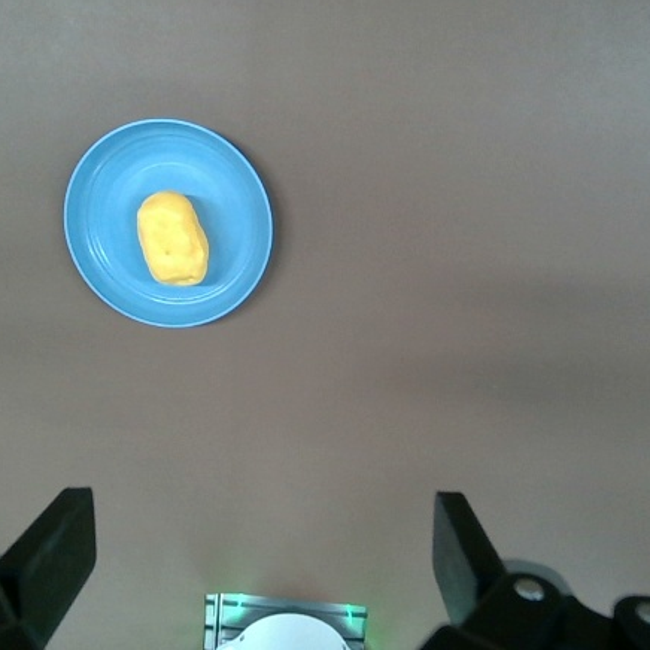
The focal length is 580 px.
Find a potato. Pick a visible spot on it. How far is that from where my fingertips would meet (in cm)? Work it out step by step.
Where the fingertips would meet: at (269, 504), depth ≈ 16.4 cm
Potato: at (172, 239), depth ≈ 52.1 cm
Ahead = object depth - fingertip depth = 52.1 - 16.4 = 35.7 cm
Right of the fingertips ≈ -11.2 cm
Down from the fingertips ≈ -11.0 cm
Distance = √(ahead² + right² + down²) = √(35.7² + (-11.2)² + (-11.0)²) = 39.0 cm
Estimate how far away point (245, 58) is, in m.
0.525
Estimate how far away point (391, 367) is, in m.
0.604
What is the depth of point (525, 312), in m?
0.583
